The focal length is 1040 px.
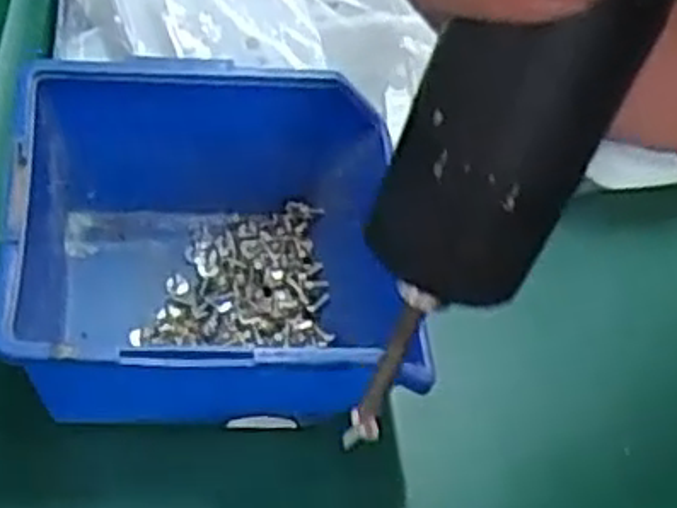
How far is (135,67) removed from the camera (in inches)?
12.86

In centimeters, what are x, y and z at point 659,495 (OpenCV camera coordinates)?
(9.9, 7.5, 33.8)

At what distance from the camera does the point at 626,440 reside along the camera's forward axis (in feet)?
1.120

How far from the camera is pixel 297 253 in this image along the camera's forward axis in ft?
1.179

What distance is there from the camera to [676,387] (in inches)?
13.79

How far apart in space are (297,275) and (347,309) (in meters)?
0.025

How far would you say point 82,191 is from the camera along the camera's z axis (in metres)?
0.357

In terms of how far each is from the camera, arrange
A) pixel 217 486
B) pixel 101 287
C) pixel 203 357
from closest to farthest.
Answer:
1. pixel 203 357
2. pixel 217 486
3. pixel 101 287

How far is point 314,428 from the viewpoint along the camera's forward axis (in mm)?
323

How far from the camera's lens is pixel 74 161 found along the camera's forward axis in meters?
0.348

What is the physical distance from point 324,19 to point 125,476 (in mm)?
174

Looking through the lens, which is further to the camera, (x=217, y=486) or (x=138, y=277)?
(x=138, y=277)

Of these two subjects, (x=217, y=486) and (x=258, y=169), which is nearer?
(x=217, y=486)

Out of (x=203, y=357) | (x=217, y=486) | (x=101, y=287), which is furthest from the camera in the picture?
(x=101, y=287)

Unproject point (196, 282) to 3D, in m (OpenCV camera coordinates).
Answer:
(-0.048, 0.010, 0.351)

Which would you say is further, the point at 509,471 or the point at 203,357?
the point at 509,471

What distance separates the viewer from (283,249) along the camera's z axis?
36.0 centimetres

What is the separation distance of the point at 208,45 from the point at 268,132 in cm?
3.6

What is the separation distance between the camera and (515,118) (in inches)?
7.27

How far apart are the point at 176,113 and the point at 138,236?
0.047m

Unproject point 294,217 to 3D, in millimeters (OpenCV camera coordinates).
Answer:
(-16, -13, 368)

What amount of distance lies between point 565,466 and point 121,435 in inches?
5.44

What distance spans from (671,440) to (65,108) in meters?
0.223
